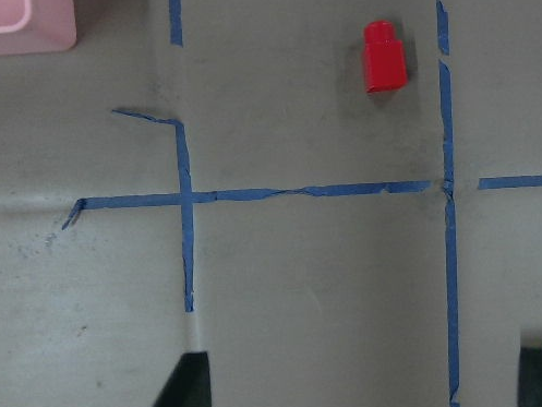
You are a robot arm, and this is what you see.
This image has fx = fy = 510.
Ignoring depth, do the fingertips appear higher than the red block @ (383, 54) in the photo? no
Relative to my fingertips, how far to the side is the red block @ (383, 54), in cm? right 3.7 cm
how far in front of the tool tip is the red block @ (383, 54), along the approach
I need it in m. around 0.283 m
